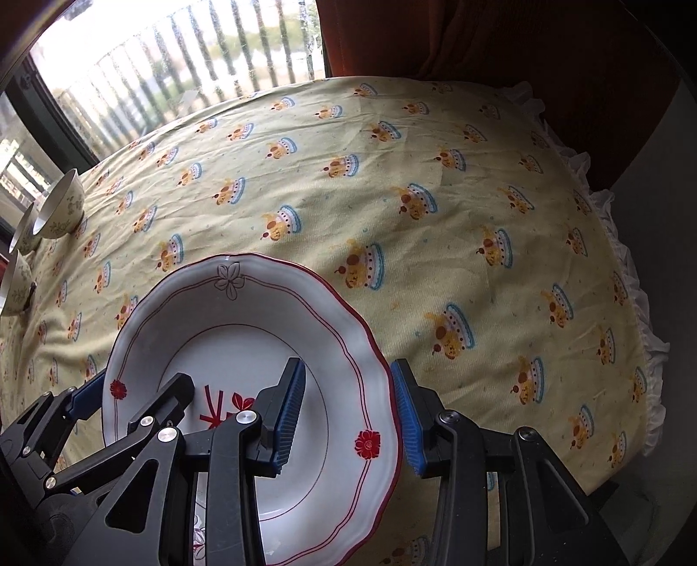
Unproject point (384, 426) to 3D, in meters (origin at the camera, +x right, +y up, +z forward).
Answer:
(0.015, -0.050, 0.095)

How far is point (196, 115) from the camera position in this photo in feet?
1.01

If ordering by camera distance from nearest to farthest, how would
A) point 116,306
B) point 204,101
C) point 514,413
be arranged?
point 514,413 < point 116,306 < point 204,101

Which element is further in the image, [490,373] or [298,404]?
[490,373]

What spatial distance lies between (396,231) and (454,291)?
0.216 ft

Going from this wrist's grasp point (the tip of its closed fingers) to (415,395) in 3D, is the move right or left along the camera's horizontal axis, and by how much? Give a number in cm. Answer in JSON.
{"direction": "right", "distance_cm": 2.5}

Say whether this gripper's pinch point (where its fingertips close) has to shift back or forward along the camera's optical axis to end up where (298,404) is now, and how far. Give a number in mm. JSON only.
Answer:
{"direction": "back", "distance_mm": 24}

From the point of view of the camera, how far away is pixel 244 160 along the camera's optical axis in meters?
0.26

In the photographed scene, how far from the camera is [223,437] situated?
0.07m

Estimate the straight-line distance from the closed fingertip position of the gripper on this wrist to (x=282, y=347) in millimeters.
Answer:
36

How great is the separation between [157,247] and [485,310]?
1.014 feet

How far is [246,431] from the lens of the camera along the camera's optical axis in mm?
73

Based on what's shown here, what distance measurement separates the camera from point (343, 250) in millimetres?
203

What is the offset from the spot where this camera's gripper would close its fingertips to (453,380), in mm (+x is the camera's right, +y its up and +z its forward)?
(74, -21, 43)

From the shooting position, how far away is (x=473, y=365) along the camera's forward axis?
175 millimetres

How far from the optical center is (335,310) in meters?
0.12

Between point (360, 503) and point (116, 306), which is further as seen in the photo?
point (116, 306)

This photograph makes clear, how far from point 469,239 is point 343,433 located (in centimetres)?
18.1

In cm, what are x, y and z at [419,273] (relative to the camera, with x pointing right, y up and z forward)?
(5.6, 1.9, 19.9)

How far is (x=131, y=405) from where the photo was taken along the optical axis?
0.388ft

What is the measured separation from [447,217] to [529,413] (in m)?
0.18

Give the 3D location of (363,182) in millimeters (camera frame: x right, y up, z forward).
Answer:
(16, 105, 228)

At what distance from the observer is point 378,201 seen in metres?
0.22

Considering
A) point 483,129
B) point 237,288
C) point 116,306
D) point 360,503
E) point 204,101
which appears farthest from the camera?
point 204,101

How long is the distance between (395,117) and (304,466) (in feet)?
1.17

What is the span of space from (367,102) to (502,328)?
31.8 cm

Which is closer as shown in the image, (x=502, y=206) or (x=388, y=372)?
(x=388, y=372)
